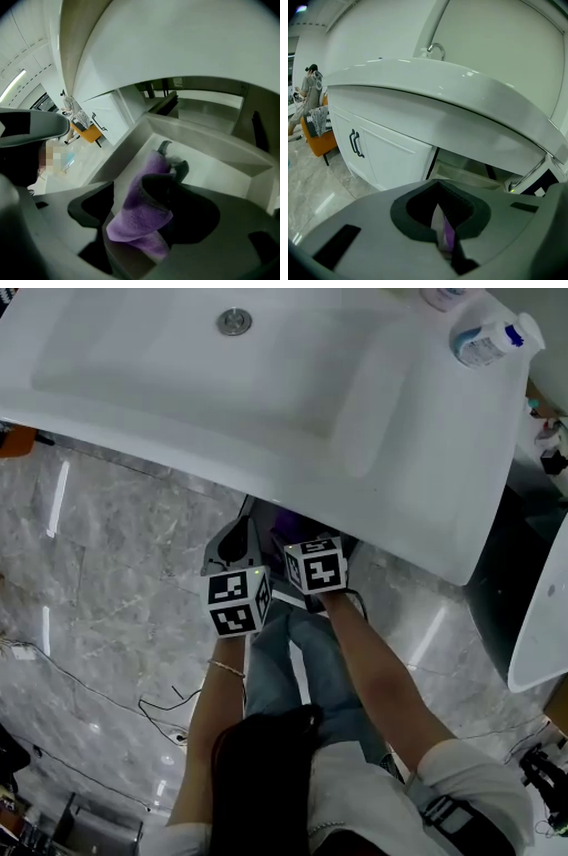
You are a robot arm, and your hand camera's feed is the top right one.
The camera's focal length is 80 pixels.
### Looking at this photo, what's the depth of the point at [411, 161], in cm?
22.2 cm

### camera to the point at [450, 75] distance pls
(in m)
0.080 m

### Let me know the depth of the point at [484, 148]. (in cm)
14.0 cm

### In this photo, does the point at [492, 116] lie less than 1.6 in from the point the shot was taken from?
Nope

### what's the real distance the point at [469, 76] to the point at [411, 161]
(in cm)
21.9 cm

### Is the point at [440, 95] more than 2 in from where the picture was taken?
Yep

